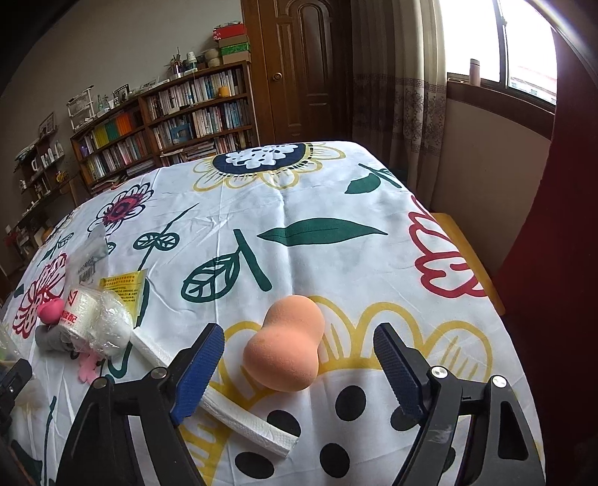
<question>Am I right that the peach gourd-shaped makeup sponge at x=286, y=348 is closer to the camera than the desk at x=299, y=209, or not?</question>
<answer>yes</answer>
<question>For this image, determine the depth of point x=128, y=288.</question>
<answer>about 16.7 cm</answer>
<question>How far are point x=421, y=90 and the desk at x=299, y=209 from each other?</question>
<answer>about 123.4 cm</answer>
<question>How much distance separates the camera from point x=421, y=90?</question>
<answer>about 83.7 cm</answer>
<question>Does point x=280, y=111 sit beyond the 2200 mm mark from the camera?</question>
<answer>no</answer>
